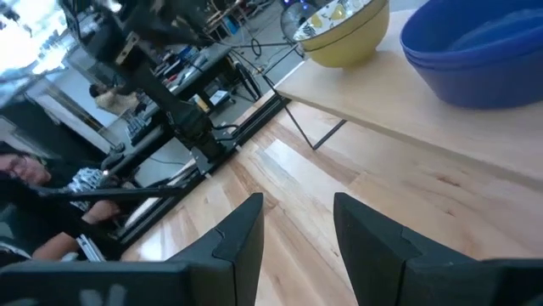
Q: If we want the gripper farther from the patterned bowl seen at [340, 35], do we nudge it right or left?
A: left
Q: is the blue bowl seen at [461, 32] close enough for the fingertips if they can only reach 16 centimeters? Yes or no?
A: No.
